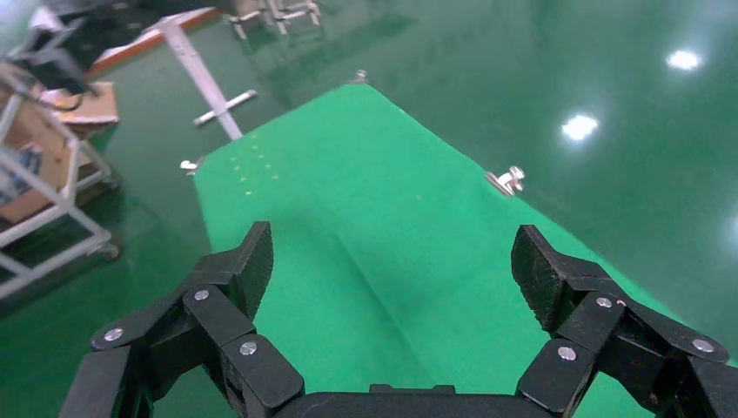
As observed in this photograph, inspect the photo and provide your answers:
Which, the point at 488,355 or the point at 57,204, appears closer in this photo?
the point at 488,355

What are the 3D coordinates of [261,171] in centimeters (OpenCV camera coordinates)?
(-31.7, -11.9, 109.4)

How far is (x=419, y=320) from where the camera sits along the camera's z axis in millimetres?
640

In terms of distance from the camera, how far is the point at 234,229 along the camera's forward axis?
3.153ft

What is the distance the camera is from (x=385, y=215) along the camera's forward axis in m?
0.816

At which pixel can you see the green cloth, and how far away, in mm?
(365,200), 867 mm

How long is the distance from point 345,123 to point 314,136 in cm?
9.8

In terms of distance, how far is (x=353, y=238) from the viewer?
80.6cm

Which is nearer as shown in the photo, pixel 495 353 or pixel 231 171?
pixel 495 353

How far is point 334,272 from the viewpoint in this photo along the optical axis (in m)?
0.764

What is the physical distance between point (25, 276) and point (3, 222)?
42.5 cm

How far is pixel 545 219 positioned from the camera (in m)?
0.680

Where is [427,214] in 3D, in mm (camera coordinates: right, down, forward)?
(115, 3, 778)

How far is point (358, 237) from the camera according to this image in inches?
31.66

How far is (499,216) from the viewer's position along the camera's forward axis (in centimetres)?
71.2

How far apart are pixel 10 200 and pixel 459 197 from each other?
2.226 meters

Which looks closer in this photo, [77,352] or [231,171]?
[231,171]

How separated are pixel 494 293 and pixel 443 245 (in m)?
0.137
